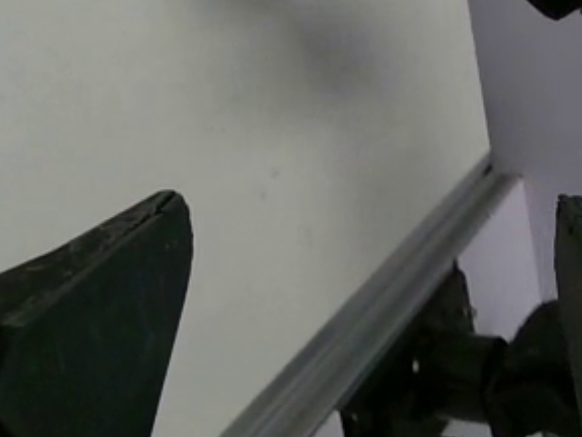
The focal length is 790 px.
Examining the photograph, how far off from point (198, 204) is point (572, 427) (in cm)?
28.2

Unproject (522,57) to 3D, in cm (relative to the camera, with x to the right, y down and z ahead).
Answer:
(22.3, -15.4, 73.0)

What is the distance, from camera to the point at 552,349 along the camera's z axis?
50.7 centimetres

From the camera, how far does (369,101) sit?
54.3 cm

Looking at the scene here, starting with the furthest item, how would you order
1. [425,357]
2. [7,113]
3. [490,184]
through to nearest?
[490,184]
[425,357]
[7,113]

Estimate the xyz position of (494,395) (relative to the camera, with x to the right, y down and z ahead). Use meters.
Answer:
(0.135, 0.117, 0.526)

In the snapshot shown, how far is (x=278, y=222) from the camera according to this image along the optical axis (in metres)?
0.460

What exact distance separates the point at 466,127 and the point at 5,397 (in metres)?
0.637

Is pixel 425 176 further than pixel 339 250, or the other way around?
pixel 425 176

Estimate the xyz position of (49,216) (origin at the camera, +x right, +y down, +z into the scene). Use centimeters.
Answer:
(-9.4, -0.2, 32.9)

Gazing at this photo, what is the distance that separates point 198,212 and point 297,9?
144mm

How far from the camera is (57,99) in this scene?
32.9 centimetres

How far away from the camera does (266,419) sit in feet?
1.503

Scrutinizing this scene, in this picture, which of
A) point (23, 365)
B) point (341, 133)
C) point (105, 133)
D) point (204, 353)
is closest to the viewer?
point (23, 365)

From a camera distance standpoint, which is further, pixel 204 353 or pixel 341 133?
pixel 341 133

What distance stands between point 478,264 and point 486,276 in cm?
2.7

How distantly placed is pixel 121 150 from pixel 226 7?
105 millimetres

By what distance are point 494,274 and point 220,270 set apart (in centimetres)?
39.2

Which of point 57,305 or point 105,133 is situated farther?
point 105,133

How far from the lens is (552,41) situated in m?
0.708

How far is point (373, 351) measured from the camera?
21.19 inches

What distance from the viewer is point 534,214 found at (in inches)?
31.51

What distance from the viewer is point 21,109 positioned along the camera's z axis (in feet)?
1.033
